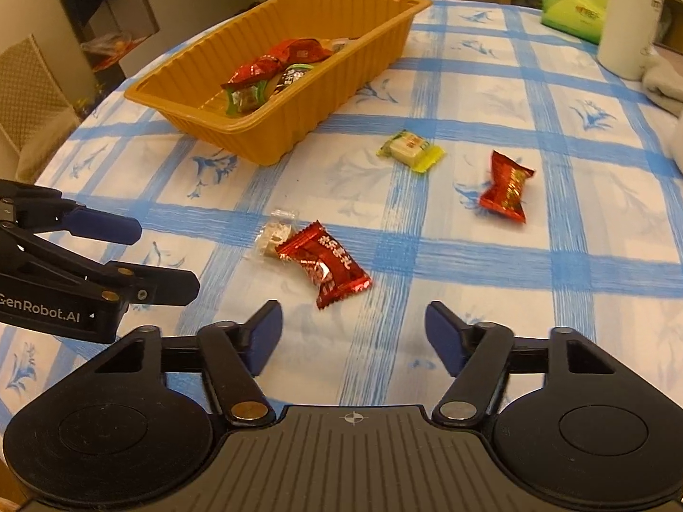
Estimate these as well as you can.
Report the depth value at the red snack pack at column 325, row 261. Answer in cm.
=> Roughly 20.1 cm from the viewpoint.
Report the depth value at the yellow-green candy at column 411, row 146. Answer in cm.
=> Roughly 25.4 cm from the viewpoint.
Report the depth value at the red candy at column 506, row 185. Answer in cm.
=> Roughly 21.3 cm from the viewpoint.
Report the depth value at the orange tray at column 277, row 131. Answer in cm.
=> Roughly 24.5 cm from the viewpoint.
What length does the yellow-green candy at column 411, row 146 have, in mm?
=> Around 40 mm long.
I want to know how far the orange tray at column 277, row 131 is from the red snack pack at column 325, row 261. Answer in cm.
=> Just about 10.6 cm.
